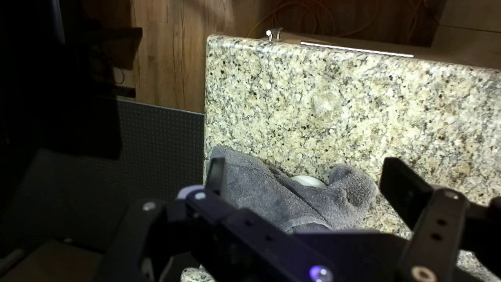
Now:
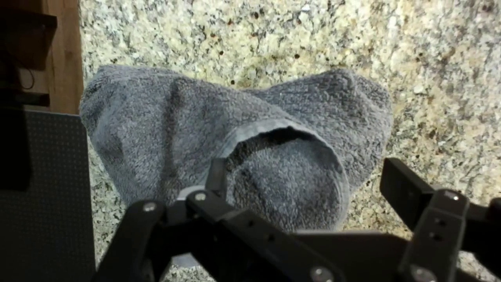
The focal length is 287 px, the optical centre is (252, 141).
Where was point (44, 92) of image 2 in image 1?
[131, 86]
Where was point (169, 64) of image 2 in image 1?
[253, 146]
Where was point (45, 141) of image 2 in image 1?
[132, 125]
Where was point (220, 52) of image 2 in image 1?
[282, 144]
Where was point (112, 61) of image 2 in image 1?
[221, 141]
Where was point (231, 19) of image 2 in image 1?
[290, 128]
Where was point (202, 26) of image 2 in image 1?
[273, 130]
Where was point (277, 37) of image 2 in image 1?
[315, 140]
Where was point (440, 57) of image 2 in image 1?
[411, 159]
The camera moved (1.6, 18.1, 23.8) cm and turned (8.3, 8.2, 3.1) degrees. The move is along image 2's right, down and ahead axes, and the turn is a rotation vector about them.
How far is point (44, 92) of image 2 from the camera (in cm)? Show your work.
In image 1: (131, 86)
Lens distortion: small
With the camera's turn undone = (131, 86) rotated by (-8.3, -8.2, -3.1) degrees = (80, 134)
Parallax in y = 134 - 92 = 42 px
Pixels from centre = 134 - 141 = -7 px
Depth = (focal length · move down - pixels from centre · move ahead) / parallax = (287 · 18.1 - (-7) · 23.8) / 42 = (5194.7 - (-166.6)) / 42 = 5361.3 / 42 = 127.7 cm
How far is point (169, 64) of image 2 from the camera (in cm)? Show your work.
In image 1: (253, 146)
Lens distortion: small
With the camera's turn undone = (253, 146) rotated by (-8.3, -8.2, -3.1) degrees = (213, 189)
Parallax in y = 189 - 64 = 125 px
Pixels from centre = 189 - 141 = 48 px
Depth = (focal length · move down - pixels from centre · move ahead) / parallax = (287 · 18.1 - 48 · 23.8) / 125 = (5194.7 - 1142.4) / 125 = 4052.3 / 125 = 32.4 cm
